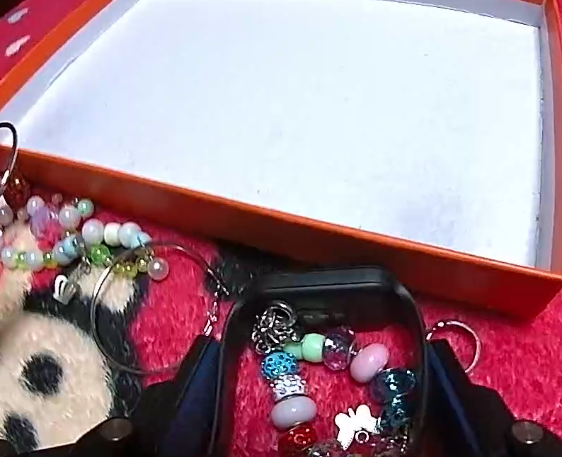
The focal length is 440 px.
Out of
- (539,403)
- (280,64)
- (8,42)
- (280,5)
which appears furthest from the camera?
(8,42)

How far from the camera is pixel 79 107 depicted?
233 millimetres

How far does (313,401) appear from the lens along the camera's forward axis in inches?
4.62

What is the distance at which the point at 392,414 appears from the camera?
0.112 meters

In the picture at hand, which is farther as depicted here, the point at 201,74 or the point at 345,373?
the point at 201,74

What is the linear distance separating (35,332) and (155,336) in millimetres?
57

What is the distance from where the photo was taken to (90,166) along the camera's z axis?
15.3 centimetres

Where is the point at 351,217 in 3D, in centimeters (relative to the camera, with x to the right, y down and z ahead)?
(2.5, -0.4, 15.4)

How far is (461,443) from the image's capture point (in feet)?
0.254

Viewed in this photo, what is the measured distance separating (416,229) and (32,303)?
0.156m

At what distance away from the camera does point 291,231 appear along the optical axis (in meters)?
0.128

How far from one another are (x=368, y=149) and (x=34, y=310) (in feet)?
0.501

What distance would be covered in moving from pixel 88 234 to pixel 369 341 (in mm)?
114

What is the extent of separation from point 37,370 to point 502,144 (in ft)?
0.672

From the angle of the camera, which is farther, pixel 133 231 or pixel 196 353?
pixel 133 231

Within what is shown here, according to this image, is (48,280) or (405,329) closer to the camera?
(405,329)

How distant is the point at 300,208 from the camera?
0.160 metres

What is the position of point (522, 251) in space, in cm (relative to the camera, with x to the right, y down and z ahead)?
(8.2, 0.8, 13.3)

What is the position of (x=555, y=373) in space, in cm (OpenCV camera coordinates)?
(8.4, 4.5, 10.9)

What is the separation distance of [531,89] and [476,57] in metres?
0.035

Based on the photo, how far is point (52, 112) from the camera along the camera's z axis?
23.7 cm

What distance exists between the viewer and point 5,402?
0.135 meters

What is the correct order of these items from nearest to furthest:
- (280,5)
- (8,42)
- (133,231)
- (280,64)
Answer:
(133,231) < (280,64) < (280,5) < (8,42)
